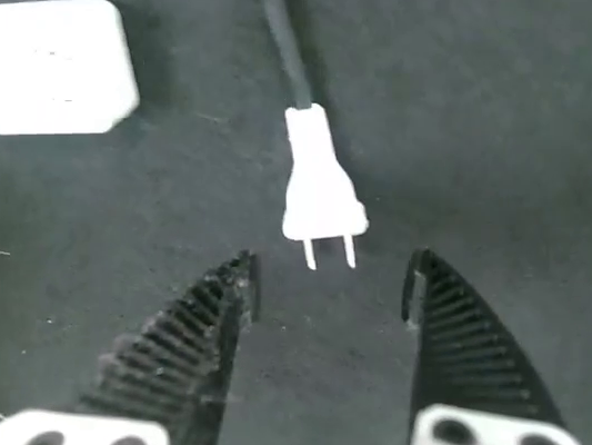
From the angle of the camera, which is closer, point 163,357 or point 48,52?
point 163,357

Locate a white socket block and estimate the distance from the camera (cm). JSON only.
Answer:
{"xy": [38, 65], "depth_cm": 12.4}

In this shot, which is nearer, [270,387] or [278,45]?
[278,45]

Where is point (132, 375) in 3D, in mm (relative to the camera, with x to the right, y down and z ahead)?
(-29, 27, 91)

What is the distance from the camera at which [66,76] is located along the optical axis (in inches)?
4.93

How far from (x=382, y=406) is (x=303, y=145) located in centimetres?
12.3

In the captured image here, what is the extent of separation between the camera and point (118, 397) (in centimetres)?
8.6

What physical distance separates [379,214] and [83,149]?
0.305 feet

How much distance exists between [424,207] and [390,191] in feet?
0.04

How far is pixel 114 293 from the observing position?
185 millimetres

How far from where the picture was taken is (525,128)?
0.14m

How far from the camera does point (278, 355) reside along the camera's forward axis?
19.8cm

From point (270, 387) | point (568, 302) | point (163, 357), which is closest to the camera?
point (163, 357)

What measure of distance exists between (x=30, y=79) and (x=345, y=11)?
0.266 feet

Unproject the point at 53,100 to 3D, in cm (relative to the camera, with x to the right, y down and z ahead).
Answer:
(-6.2, -3.1, 12.8)

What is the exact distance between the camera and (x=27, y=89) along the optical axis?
12.7cm

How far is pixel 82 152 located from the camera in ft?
0.50

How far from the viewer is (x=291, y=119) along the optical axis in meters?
0.14
